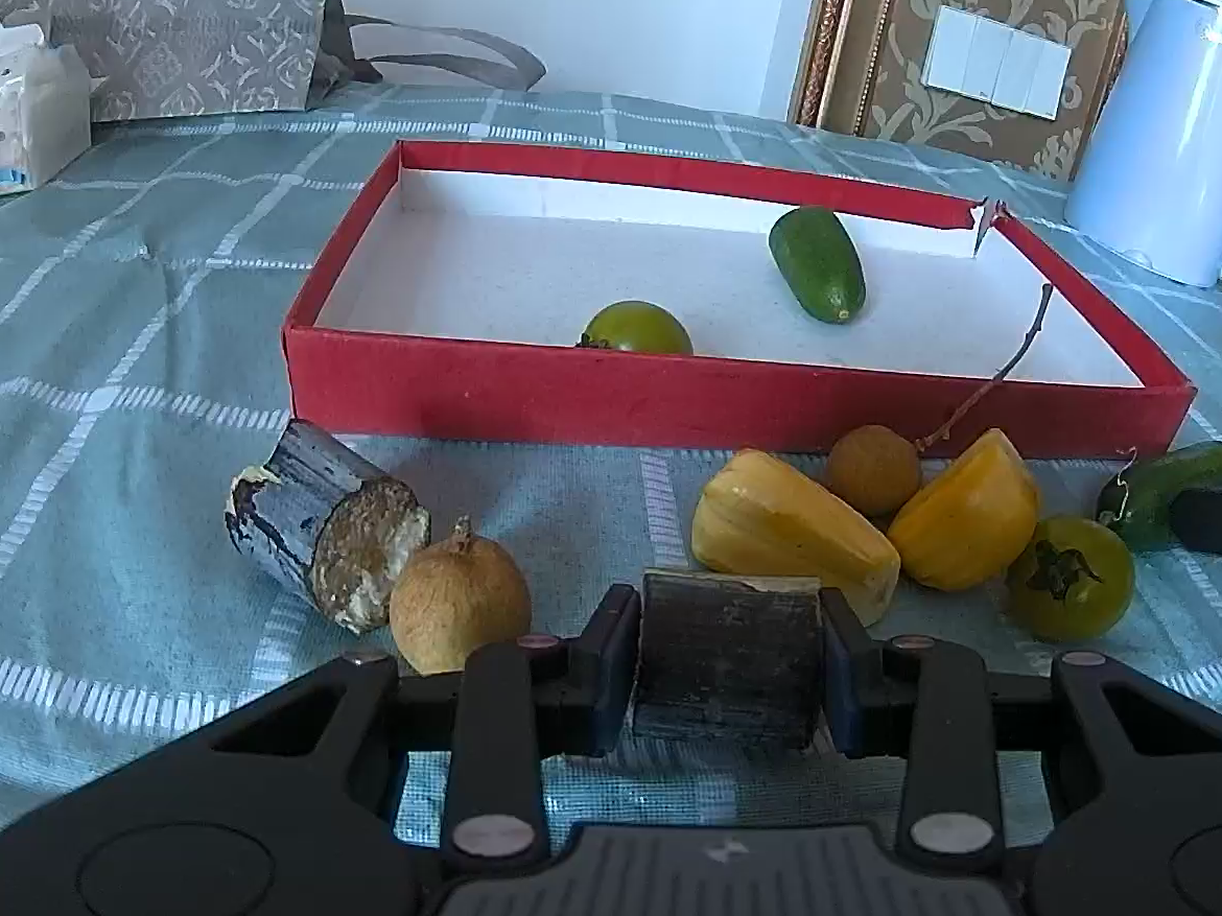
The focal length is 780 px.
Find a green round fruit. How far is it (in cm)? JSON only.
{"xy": [630, 324], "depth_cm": 21.9}
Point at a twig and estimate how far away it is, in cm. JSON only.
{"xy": [920, 446], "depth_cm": 21.7}
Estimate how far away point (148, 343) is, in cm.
21.5
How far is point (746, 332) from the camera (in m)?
0.296
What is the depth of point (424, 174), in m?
0.333
